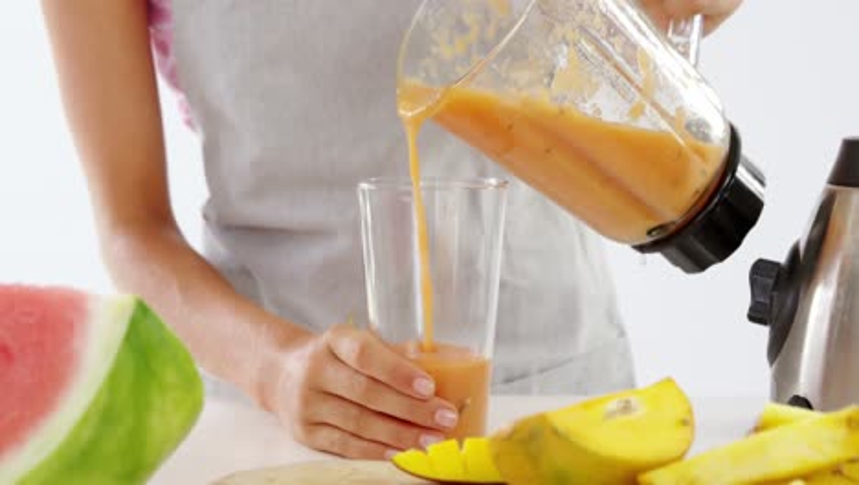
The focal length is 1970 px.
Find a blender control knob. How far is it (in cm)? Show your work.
Pixel: (762, 289)
Endpoints: (758, 322), (766, 259)
Span in pixels = sqrt((766 - 758)**2 + (322 - 259)**2) = 64 px
Physical span ~ 3.7 cm
Depth = focal length * physical span / span in pixels = 1970 * 3.7 / 64 = 113.9 cm
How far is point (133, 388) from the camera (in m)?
0.93
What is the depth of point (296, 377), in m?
1.16
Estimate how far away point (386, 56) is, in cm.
137.2
